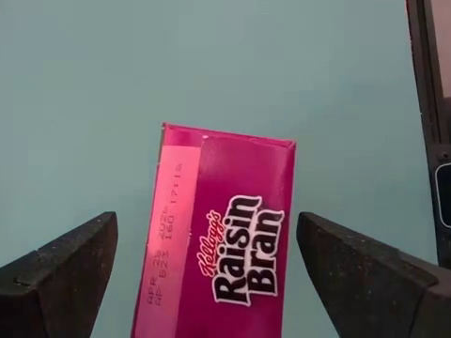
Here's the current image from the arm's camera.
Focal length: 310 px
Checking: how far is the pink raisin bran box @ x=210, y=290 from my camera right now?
It's 0.081 meters away.
